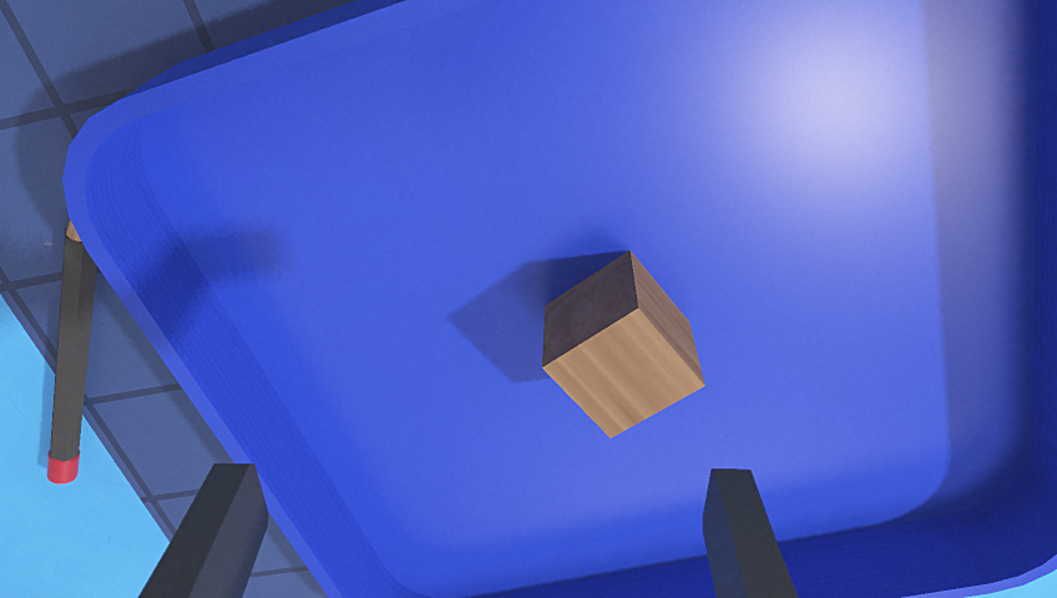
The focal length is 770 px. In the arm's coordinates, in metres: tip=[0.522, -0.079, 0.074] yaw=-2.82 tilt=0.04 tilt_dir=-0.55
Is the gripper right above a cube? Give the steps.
Cube: at (620, 346)
Going straight down, the gripper lands at: (519, 201)
Offset right in the picture ≈ 0.031 m
Offset up in the picture ≈ -0.029 m
Picture right, in the arm's axes = (cos(yaw), sin(yaw)) = (cos(-2.82), sin(-2.82)) = (-0.949, -0.316)
Picture up, in the arm's axes = (-sin(yaw), cos(yaw)) = (0.316, -0.949)
Move = offset right · picture right + offset up · picture up = 0.031 · (-0.949, -0.316) + (-0.029) · (0.316, -0.949) = (-0.039, 0.018) m
Target = tip + move = (0.522, -0.079) + (-0.039, 0.018) = (0.483, -0.061) m
Distance to move = √((-0.039)² + 0.018²) = 0.043 m
Lined up (within 0.02 m)? 0.043 ≥ 0.02, so no
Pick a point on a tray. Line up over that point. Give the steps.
Tray: at (556, 153)
Going straight down, the gripper lands at: (519, 201)
Offset right in the picture ≈ 0.012 m
Offset up in the picture ≈ 0.016 m
Picture right, in the arm's axes = (cos(yaw), sin(yaw)) = (cos(-2.82), sin(-2.82)) = (-0.949, -0.316)
Picture up, in the arm's axes = (-sin(yaw), cos(yaw)) = (0.316, -0.949)
Move = offset right · picture right + offset up · picture up = 0.012 · (-0.949, -0.316) + 0.016 · (0.316, -0.949) = (-0.006, -0.019) m
Target = tip + move = (0.522, -0.079) + (-0.006, -0.019) = (0.516, -0.098) m
Distance to move = √((-0.006)² + (-0.019)²) = 0.01992 m
Lined up before moving (within 0.02 m)? 0.01992 < 0.02, so yes
